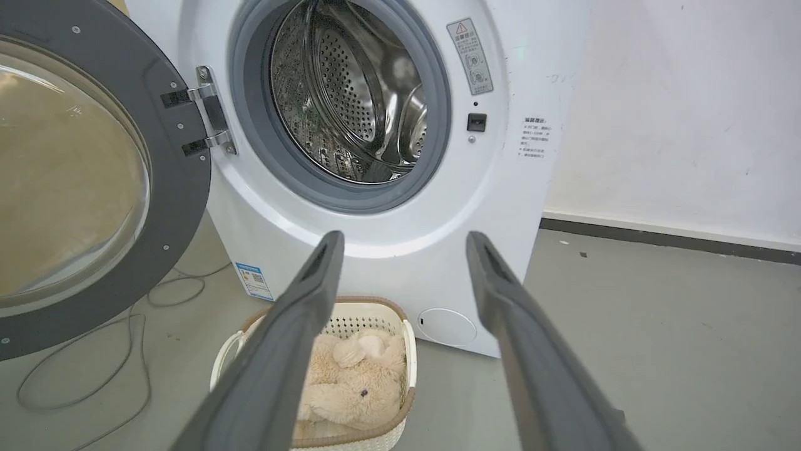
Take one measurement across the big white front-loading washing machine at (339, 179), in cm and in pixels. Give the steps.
Real span: about 58.4 cm
Opposite edges: (76, 179), (549, 179)
Span in pixels = 549 - 76 = 473 px
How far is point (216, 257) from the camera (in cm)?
94.2
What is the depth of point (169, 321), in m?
0.741
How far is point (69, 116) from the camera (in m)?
0.337
